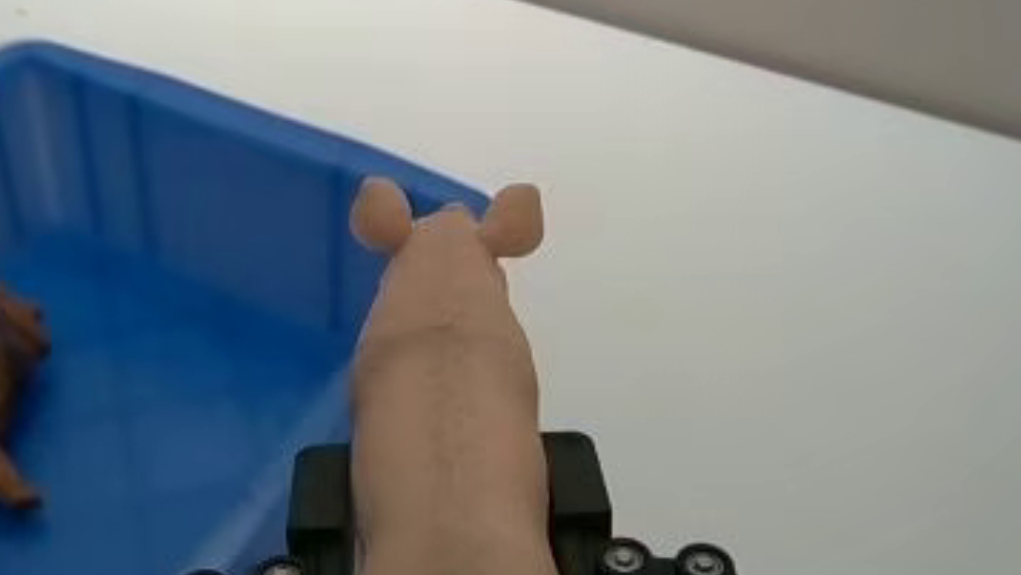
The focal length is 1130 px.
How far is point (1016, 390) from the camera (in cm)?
37.1
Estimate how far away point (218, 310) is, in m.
0.375
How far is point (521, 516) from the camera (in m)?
0.149
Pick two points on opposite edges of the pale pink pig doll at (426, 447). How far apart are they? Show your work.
Physical size ≈ 2.7 cm
Edges: (353, 447), (541, 447)
Apparent size = 541 - 353 = 188 px
